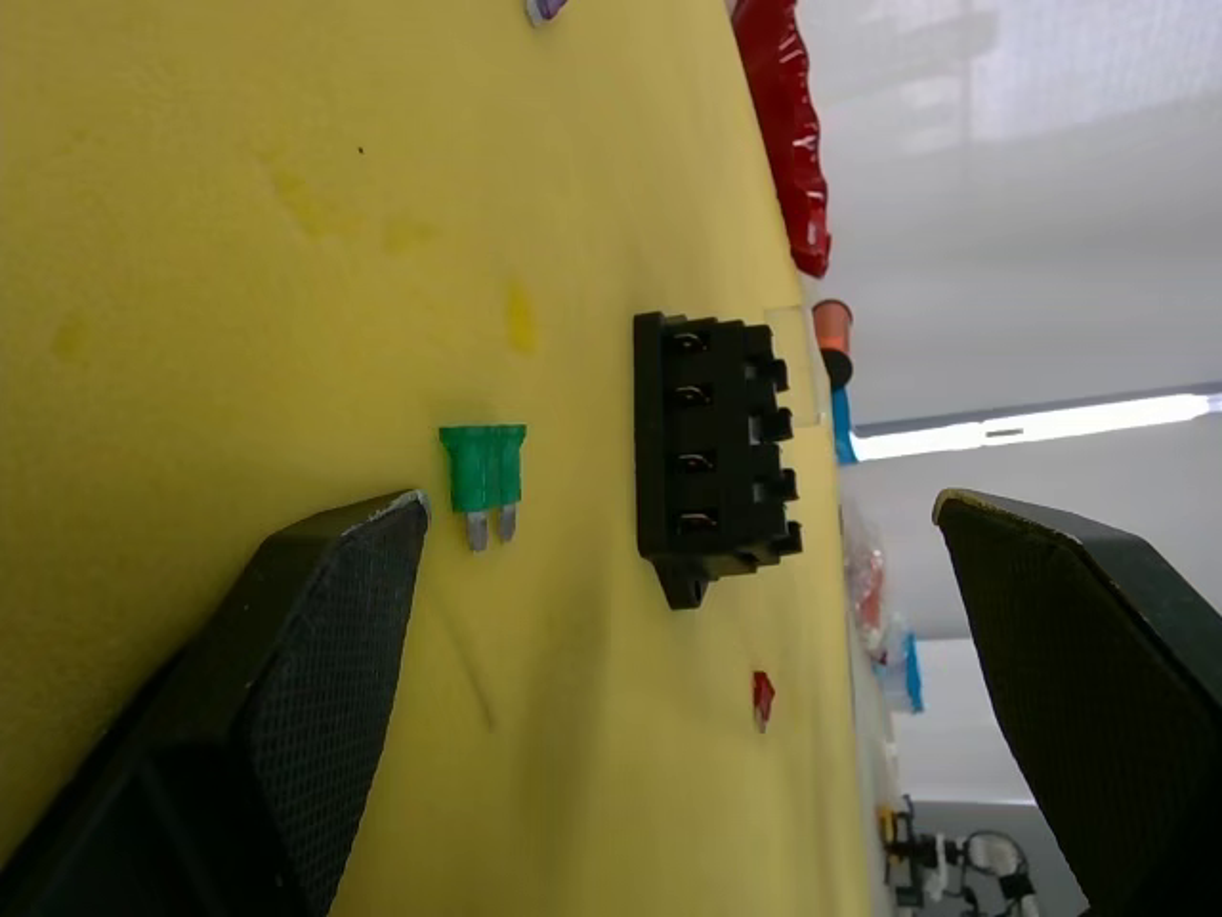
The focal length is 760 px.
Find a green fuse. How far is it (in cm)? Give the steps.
Pixel: (510, 434)
Edge pixels: (510, 425), (510, 539)
Size in the image = 539 - 425 = 114 px
True size ≈ 1.9 cm
Depth = focal length * true size / size in the image = 760 * 1.9 / 114 = 12.7 cm
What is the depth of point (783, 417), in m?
0.207
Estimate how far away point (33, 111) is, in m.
0.065
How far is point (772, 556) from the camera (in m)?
0.196
